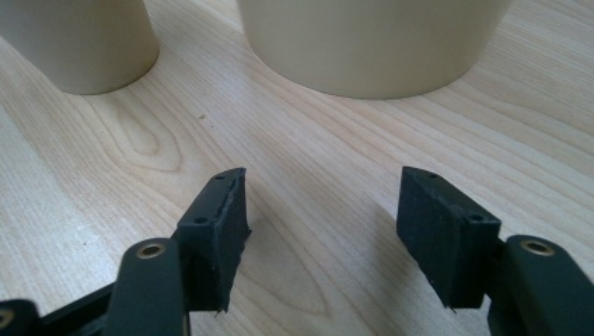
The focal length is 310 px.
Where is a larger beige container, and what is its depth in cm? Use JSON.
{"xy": [357, 48], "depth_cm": 11.8}
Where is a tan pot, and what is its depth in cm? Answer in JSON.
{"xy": [86, 38], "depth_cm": 12.0}
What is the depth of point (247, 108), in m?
0.137
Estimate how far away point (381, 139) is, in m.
0.128
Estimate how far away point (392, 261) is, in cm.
10.2
